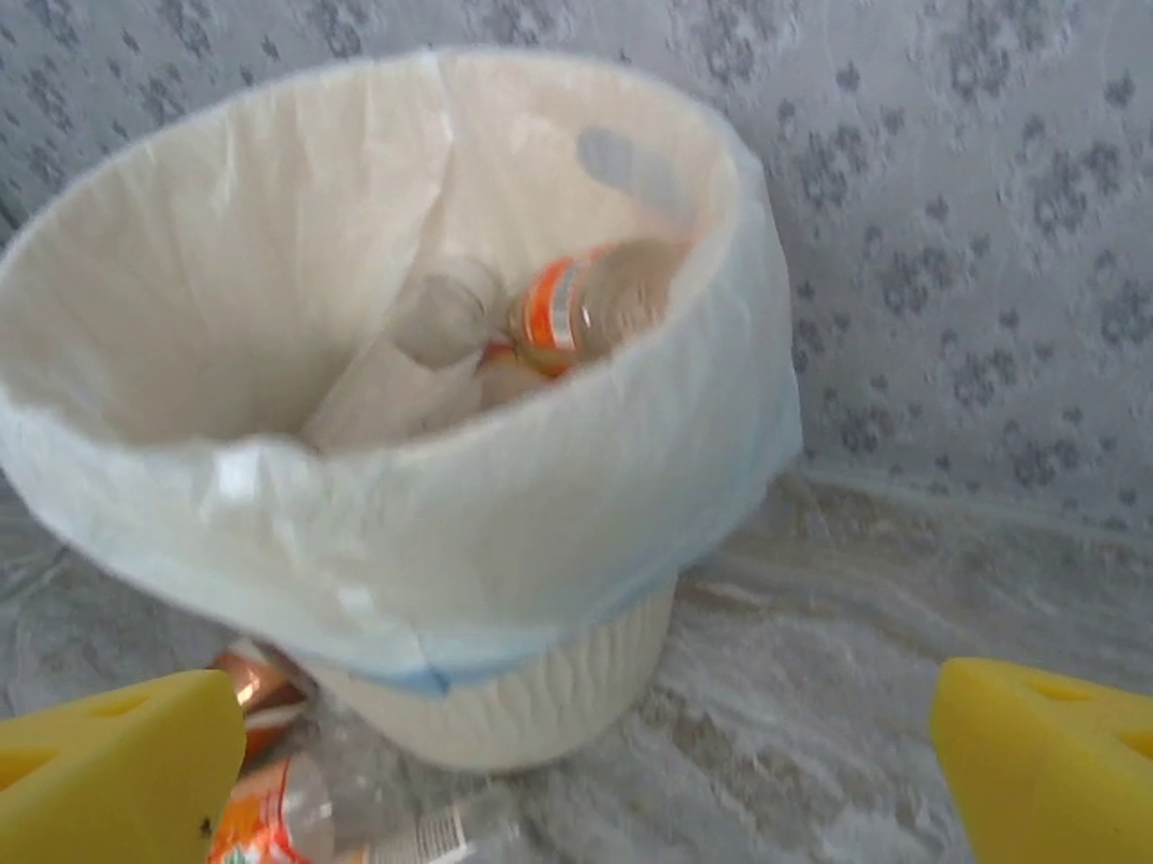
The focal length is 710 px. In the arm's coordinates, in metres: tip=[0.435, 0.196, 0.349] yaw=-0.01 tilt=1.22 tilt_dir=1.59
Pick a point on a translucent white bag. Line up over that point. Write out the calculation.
Translucent white bag: at (361, 522)
Spot straight below the gripper: below the picture
Gap right in the picture: about -0.056 m
Gap up in the picture: about 0.062 m
Picture right, in the arm's axes = (cos(yaw), sin(yaw)) = (cos(-0.01), sin(-0.01)) = (1.000, -0.010)
Picture up, in the arm's axes = (-sin(yaw), cos(yaw)) = (0.010, 1.000)
Move = gap right * picture right + gap up * picture up = -0.056 * (1.000, -0.010) + 0.062 * (0.010, 1.000) = (-0.055, 0.063) m
Goal = tip + move = (0.435, 0.196) + (-0.055, 0.063) = (0.380, 0.259) m
Distance to move = sqrt((-0.055)^2 + 0.063^2) = 0.084 m
Already lined up (within 0.02 m)? 0.084 >= 0.02, so no
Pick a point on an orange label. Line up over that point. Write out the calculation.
Orange label: at (544, 312)
Spot straight below the gripper: below the picture
Gap right in the picture: about -0.021 m
Gap up in the picture: about 0.208 m
Picture right, in the arm's axes = (cos(yaw), sin(yaw)) = (cos(-0.01), sin(-0.01)) = (1.000, -0.010)
Picture up, in the arm's axes = (-sin(yaw), cos(yaw)) = (0.010, 1.000)
Move = gap right * picture right + gap up * picture up = -0.021 * (1.000, -0.010) + 0.208 * (0.010, 1.000) = (-0.019, 0.208) m
Goal = tip + move = (0.435, 0.196) + (-0.019, 0.208) = (0.416, 0.404) m
Distance to move = sqrt((-0.019)^2 + 0.208^2) = 0.209 m
Already lined up (within 0.02 m)? 0.209 >= 0.02, so no
